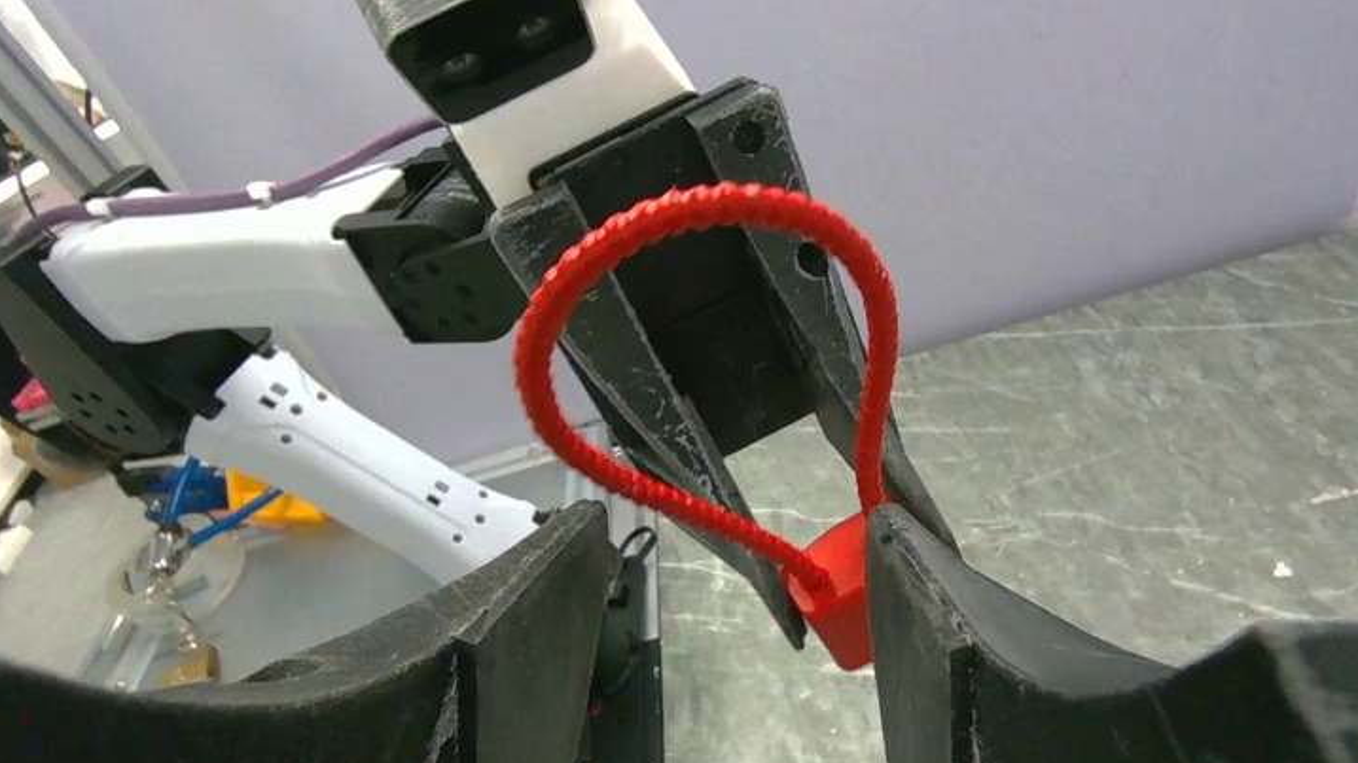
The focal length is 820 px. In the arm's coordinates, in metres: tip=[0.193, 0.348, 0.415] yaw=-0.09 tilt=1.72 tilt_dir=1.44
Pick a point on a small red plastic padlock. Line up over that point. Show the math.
Small red plastic padlock: at (834, 612)
Where the gripper would land: (736, 521)
Error right in the image ≈ 0.009 m
Error up in the image ≈ 0.011 m (measured parallel to the ground, though from here the point appears below the landing spot)
Image right, in the arm's axes = (cos(yaw), sin(yaw)) = (cos(-0.09), sin(-0.09)) = (0.996, -0.090)
Image up, in the arm's axes = (-sin(yaw), cos(yaw)) = (0.090, 0.996)
Move = error right × image right + error up × image up = 0.009 × (0.996, -0.090) + 0.011 × (0.090, 0.996) = (0.010, 0.010) m
Goal = tip + move = (0.193, 0.348) + (0.010, 0.010) = (0.203, 0.358) m
Distance to move = √(0.010² + 0.010²) = 0.014 m
Lined up already (within 0.02 m)? 0.014 < 0.02, so yes
